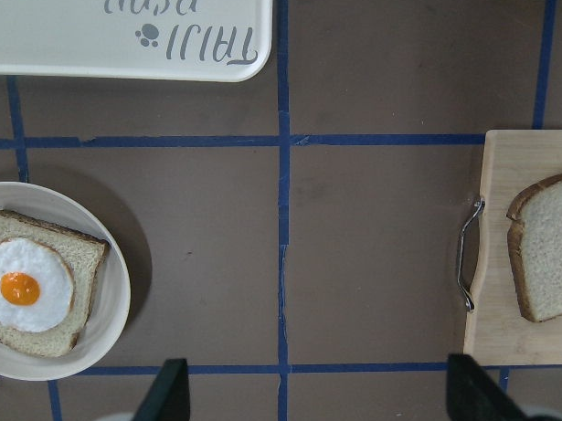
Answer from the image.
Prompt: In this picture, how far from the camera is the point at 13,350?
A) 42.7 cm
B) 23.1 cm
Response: A

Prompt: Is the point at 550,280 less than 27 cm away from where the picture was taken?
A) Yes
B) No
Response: B

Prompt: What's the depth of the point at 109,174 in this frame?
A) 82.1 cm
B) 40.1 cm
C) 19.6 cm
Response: B

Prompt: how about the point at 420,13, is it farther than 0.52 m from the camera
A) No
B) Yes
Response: A

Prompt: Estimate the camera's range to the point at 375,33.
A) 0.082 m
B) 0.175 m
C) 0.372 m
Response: C

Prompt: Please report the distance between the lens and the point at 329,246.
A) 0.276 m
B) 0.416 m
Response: B

